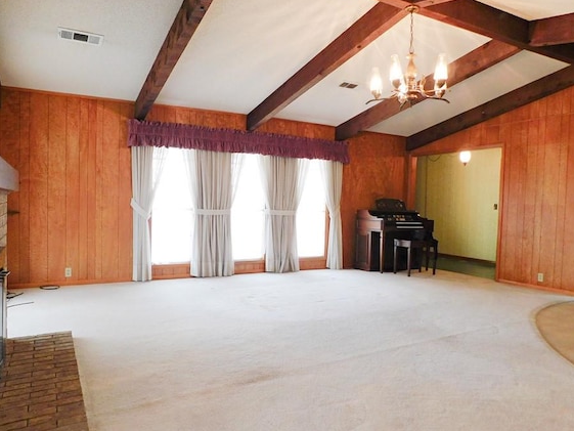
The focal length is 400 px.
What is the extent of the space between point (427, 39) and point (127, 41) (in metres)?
3.06

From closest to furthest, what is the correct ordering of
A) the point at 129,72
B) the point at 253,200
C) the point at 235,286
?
the point at 129,72
the point at 235,286
the point at 253,200

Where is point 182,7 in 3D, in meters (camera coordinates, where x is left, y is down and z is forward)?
(0.83, -1.65, 3.19)

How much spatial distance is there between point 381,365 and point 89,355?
204 cm

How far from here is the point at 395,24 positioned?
362 centimetres

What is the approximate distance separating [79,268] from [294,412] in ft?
13.0

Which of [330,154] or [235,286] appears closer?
[235,286]

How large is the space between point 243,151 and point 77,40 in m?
2.66

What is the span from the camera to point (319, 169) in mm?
6683

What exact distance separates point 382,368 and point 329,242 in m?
4.11

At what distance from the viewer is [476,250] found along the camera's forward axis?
8.11m

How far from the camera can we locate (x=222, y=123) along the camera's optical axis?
19.2ft

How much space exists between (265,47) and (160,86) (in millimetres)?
1166

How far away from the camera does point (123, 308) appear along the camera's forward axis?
13.1ft

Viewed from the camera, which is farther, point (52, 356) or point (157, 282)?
point (157, 282)

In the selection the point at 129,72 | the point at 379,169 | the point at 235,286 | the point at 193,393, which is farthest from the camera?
the point at 379,169

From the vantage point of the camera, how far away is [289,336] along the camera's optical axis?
331cm

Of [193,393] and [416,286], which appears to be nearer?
[193,393]

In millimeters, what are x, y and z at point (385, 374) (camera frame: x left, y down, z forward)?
(-641, 1037, 2627)

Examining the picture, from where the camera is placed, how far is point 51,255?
4886 millimetres

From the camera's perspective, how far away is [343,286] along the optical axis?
540 cm

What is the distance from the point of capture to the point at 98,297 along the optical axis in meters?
4.40

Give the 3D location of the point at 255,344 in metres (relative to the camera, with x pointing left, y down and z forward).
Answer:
(0.25, 1.00, 3.10)
